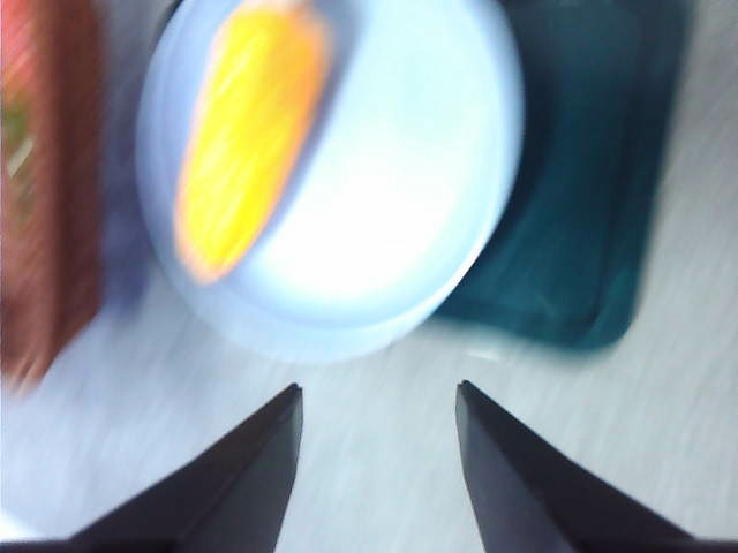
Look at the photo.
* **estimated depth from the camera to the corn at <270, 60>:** 220 millimeters
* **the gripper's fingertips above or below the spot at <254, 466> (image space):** above
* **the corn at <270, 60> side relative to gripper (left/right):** left
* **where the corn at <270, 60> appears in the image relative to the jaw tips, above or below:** above
